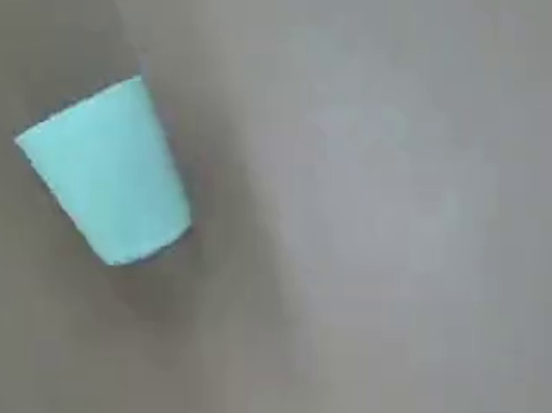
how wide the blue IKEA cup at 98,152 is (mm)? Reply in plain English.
The span of the blue IKEA cup at 98,152 from edge to edge is 63 mm.

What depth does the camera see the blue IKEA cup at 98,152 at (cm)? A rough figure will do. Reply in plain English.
From the lens, the blue IKEA cup at 98,152 is about 33 cm away.

